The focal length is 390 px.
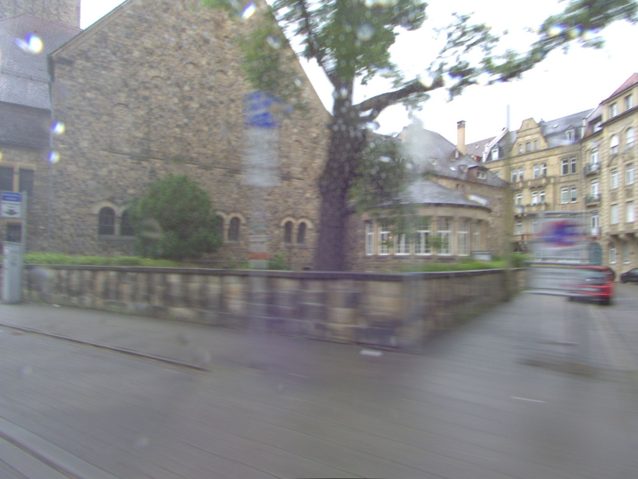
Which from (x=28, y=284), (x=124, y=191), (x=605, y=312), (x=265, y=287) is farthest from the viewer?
(x=124, y=191)

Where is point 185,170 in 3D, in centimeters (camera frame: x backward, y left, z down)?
(-2299, 764, -381)

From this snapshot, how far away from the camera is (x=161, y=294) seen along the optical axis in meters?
8.87

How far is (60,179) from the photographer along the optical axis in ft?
65.3

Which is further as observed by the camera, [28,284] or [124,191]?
[124,191]

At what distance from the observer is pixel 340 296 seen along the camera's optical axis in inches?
248

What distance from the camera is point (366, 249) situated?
29.6 meters

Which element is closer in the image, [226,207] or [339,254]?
[339,254]

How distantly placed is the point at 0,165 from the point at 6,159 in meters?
0.40

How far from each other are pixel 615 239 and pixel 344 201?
42.9m

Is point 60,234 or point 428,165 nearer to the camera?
point 428,165

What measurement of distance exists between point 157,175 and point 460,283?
60.9 ft

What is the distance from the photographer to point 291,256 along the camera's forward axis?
26416 millimetres

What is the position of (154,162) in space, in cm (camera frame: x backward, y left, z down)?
(-2212, 905, -407)

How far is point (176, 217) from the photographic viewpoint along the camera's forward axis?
19.9 m

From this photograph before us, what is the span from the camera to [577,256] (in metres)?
5.21

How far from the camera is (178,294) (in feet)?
28.1

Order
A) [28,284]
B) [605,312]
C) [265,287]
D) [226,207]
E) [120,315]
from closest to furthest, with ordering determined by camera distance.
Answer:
[265,287], [120,315], [28,284], [605,312], [226,207]

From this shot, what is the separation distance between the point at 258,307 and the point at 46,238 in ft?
63.9

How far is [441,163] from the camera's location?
38.2m

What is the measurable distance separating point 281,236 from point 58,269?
50.7 feet

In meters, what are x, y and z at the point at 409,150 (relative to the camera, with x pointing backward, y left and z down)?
(-5.50, -1.28, -1.20)

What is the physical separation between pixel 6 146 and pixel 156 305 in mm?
17895
